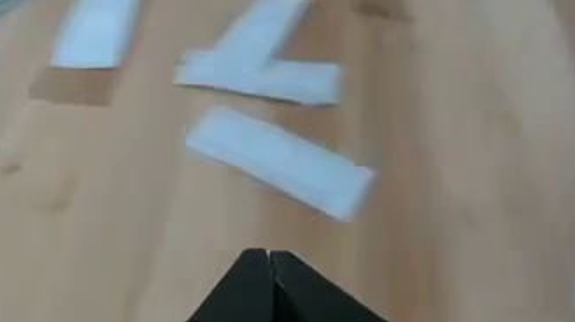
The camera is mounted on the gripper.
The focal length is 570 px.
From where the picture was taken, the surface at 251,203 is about 26.4 centimetres away.
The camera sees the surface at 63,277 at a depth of 22.4 centimetres.
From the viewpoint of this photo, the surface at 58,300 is 21.7 centimetres away.
